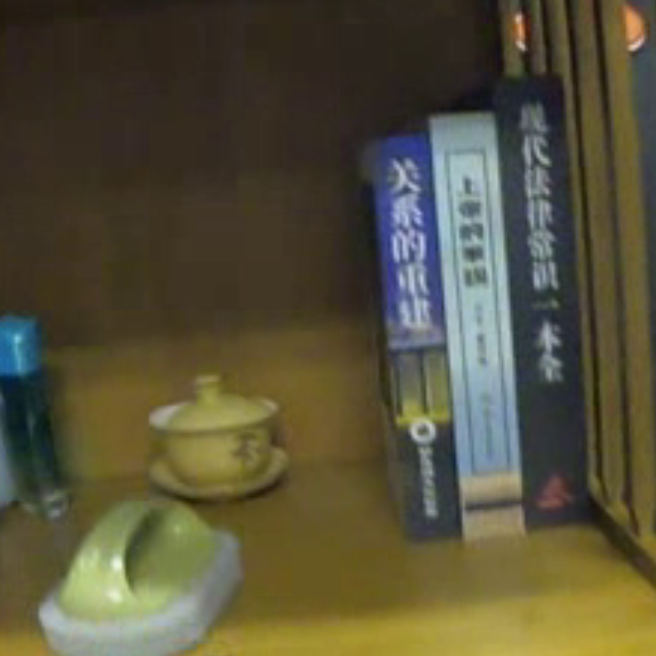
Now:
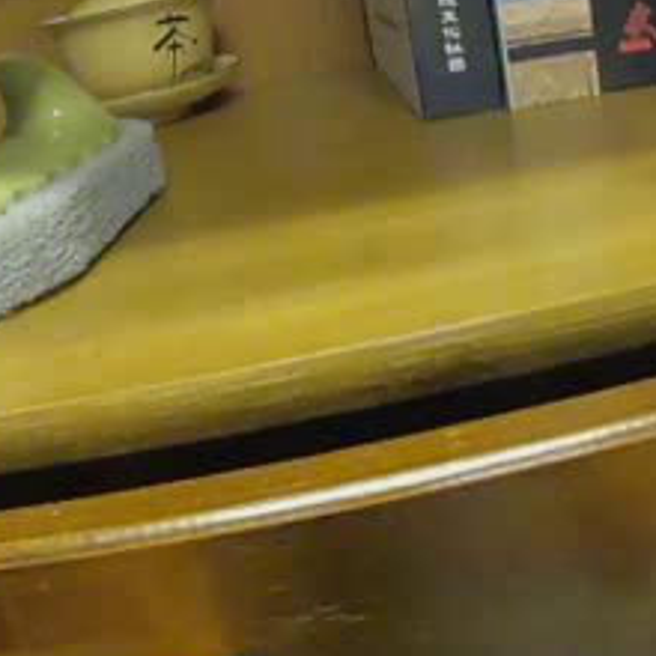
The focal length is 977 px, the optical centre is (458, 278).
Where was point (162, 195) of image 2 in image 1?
[242, 586]
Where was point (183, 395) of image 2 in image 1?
out of view
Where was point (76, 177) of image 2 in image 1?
[199, 586]
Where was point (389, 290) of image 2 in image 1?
out of view
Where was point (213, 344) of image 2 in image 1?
out of view
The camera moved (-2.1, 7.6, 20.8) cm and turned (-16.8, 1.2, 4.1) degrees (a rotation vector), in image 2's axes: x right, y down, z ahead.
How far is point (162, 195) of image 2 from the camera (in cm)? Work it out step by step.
In image 1: (242, 586)
Lens distortion: too large to triangulate
Depth ≈ 30.7 cm
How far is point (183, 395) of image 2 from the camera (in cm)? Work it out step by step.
In image 1: out of view, so can't triangulate
Depth ≈ 17.2 cm
